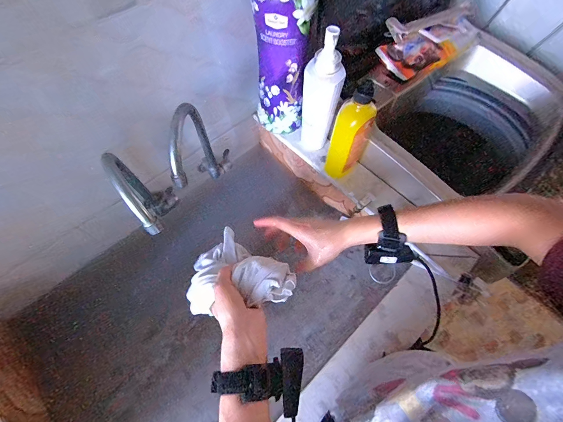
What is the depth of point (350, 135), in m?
0.496
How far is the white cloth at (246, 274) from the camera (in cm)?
42.3
